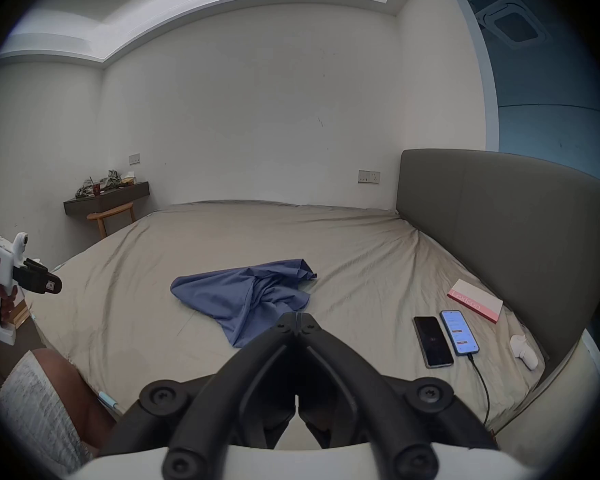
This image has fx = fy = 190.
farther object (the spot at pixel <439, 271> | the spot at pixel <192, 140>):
The spot at pixel <192, 140>
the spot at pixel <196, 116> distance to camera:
122.0 cm
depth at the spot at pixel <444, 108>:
73.3 cm
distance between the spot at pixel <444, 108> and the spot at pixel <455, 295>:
101.2 cm
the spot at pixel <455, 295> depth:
49.1 cm
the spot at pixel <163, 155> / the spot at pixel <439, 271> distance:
210.9 cm
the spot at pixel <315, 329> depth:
9.0 cm
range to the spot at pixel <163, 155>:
135.0 cm
